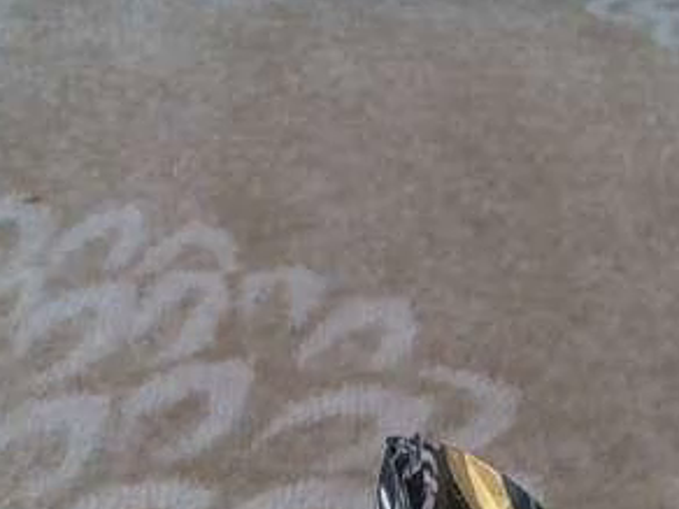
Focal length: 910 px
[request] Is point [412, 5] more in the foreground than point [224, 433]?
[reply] nope
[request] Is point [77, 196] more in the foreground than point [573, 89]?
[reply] yep
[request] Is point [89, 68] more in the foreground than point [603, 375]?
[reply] nope
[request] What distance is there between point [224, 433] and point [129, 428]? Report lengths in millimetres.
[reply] about 33 mm
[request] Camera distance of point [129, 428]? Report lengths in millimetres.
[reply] about 316 mm
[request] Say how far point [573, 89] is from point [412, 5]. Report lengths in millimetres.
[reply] about 142 mm
